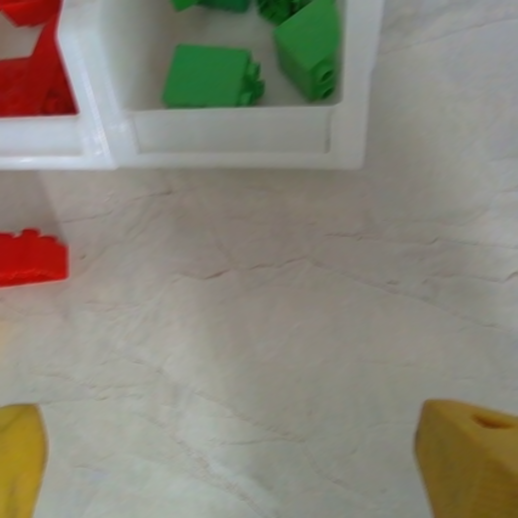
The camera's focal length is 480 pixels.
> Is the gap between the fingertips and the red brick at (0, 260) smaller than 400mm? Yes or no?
yes
